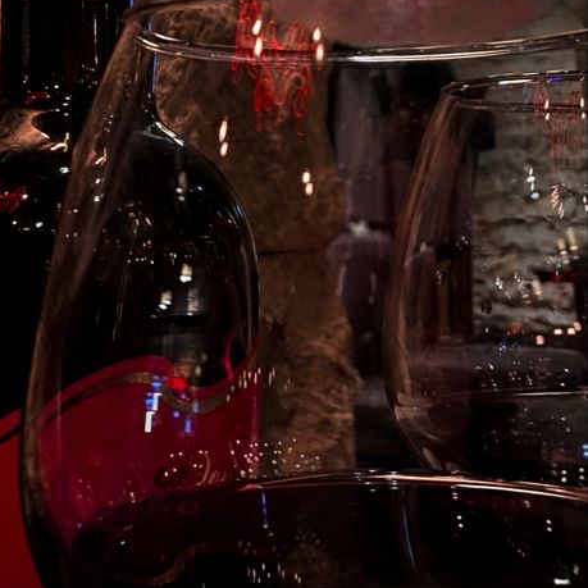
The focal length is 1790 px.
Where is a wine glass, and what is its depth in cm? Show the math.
Position in the image: (497, 286)
Edges: (486, 470), (510, 77)
Span in pixels = √((510 − 486)² + (470 − 77)²) = 394 px
Physical span ≈ 7.0 cm
Depth = focal length × physical span / span in pixels = 1790 × 7.0 / 394 = 31.8 cm
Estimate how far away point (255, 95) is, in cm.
30.4
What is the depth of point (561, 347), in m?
0.313
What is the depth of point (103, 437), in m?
0.298
